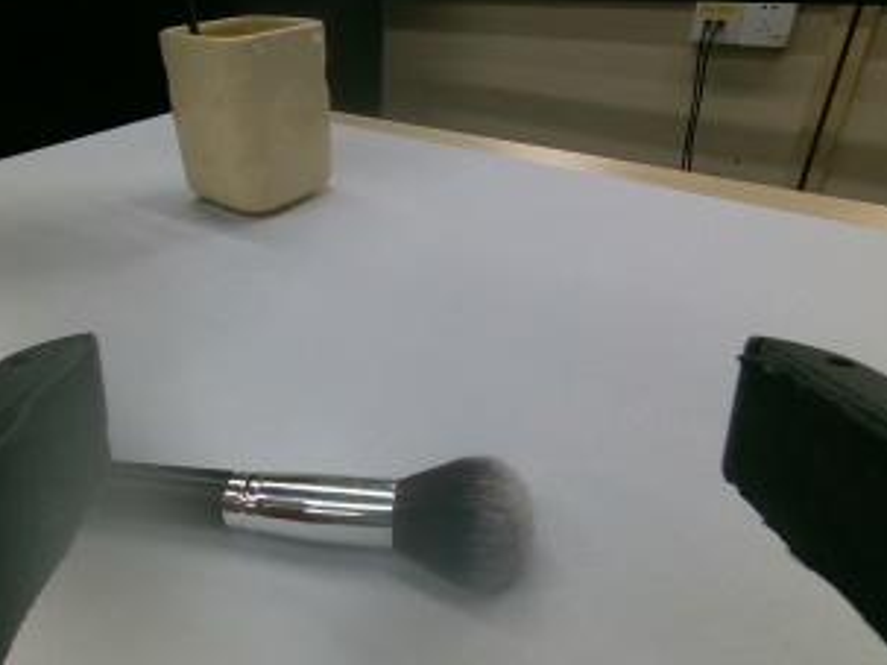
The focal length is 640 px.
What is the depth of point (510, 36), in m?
1.486
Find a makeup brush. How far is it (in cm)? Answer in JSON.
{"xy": [449, 514], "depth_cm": 16.8}
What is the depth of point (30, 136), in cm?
85.3
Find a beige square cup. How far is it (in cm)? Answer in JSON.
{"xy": [247, 80], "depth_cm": 36.2}
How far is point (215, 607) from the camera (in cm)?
17.4
